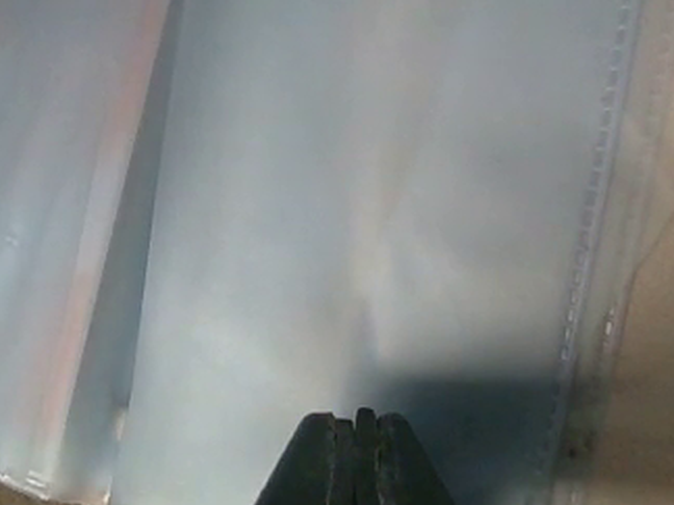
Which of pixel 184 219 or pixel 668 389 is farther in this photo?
pixel 184 219

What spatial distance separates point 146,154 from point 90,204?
1.3 centimetres

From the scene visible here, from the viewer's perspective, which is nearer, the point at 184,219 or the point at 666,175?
the point at 666,175

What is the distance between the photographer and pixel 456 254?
92mm

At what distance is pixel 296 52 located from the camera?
10.1 centimetres

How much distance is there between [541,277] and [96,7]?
0.077 meters

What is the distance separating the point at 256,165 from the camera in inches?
4.12

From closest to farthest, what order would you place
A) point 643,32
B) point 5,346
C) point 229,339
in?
point 643,32
point 229,339
point 5,346

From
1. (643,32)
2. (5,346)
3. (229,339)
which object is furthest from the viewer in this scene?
(5,346)

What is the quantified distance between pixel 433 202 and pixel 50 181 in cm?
6.4

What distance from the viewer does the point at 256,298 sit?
0.349ft

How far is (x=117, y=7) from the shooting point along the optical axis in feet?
0.381

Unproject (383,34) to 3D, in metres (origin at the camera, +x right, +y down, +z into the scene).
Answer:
(0.006, -0.026, 0.094)

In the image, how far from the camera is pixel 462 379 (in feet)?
0.304

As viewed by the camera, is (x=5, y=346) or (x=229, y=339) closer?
(x=229, y=339)

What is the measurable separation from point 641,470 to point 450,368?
22 millimetres

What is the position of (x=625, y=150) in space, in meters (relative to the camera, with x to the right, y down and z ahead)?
(0.029, -0.010, 0.082)

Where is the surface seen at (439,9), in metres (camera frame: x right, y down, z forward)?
(0.012, -0.028, 0.091)

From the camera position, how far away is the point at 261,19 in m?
0.103

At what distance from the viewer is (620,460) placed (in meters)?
0.085

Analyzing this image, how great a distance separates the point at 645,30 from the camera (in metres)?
0.080

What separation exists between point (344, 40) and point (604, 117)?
0.107 feet

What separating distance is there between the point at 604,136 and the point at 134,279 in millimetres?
68
